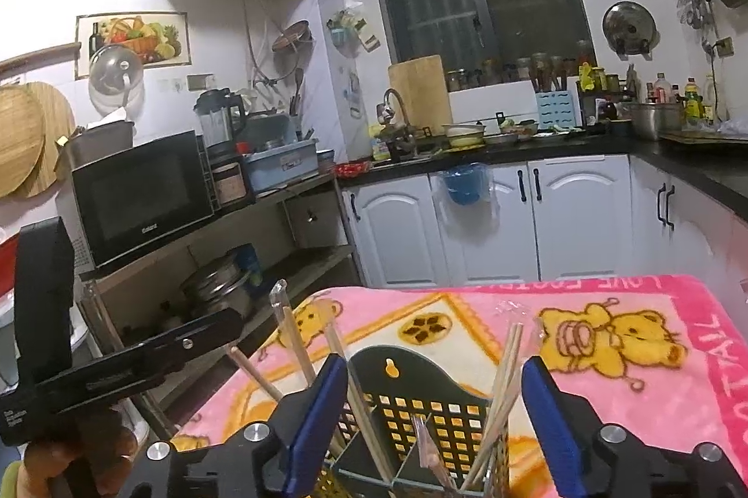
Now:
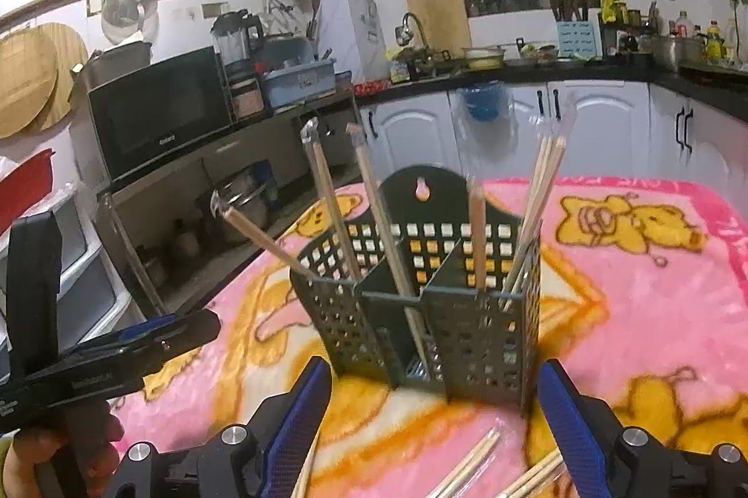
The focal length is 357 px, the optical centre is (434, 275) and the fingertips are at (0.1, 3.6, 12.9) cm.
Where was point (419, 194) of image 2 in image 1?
[389, 372]
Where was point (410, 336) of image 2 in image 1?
[387, 496]
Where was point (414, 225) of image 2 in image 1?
[386, 397]
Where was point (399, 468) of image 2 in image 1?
out of view
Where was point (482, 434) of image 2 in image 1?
out of view
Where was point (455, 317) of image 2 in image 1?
out of view
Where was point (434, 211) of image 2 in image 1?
[404, 388]
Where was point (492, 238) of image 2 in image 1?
[461, 415]
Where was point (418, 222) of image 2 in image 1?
[390, 396]
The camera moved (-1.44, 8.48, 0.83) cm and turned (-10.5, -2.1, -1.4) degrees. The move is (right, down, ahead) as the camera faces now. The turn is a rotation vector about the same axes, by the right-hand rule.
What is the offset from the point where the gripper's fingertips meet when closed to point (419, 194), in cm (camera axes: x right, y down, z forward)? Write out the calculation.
Match in image 1: (389, 372)
Lens distortion: small
Corrected for the turn = (389, 372) rotated by (10.5, 2.1, 1.4) degrees = (402, 303)
Parallax in y = 303 - 194 = 109 px
Pixels from centre = 303 - 275 = 28 px
Depth = (focal length × move down - pixels from centre × move ahead) / parallax = (357 × 8.48 - 28 × 0.83) / 109 = (3027.36 - 23.24) / 109 = 3004.12 / 109 = 27.6 cm
Right of the camera = (x - centre x) × depth / focal length = (419 - 434) × 27.6 / 357 = -1.2 cm
Down from the camera = (y - centre y) × depth / focal length = (194 - 275) × 27.6 / 357 = -6.3 cm
Offset = (right, down, depth) - fingertips = (-1.2, -6.3, 27.6) - (0.1, 3.6, 12.9) = (-1.3, -9.9, 14.7) cm
Between the fingers? no
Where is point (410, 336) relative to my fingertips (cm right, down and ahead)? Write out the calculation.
Match in image 1: (387, 496)
Lens distortion: too large to triangulate
Depth by eye ≈ 26.5 cm
Right of the camera = (x - centre x) × depth / focal length = (410 - 434) × 26.5 / 357 = -1.8 cm
Down from the camera = (y - centre y) × depth / focal length = (336 - 275) × 26.5 / 357 = 4.5 cm
Offset = (right, down, depth) - fingertips = (-1.8, 4.5, 26.5) - (0.1, 3.6, 12.9) = (-1.9, 0.9, 13.6) cm
Between the fingers? no
